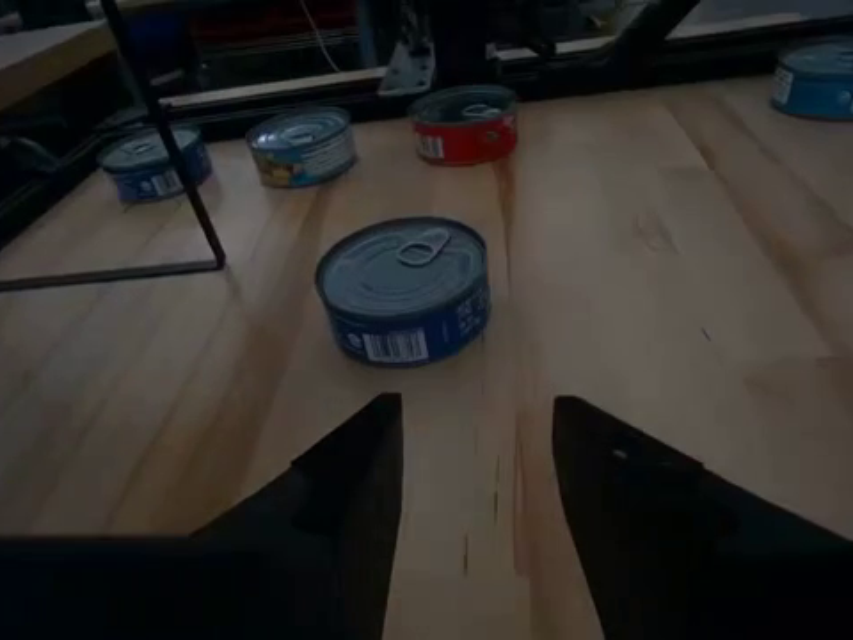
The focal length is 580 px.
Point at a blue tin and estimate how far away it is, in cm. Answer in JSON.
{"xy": [301, 143], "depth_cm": 42.6}
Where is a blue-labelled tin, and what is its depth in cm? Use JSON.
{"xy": [400, 274], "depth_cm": 27.5}
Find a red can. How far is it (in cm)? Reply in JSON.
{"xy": [462, 116], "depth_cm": 42.7}
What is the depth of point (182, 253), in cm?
38.6
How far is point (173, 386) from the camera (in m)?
0.282
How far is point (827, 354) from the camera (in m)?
0.237
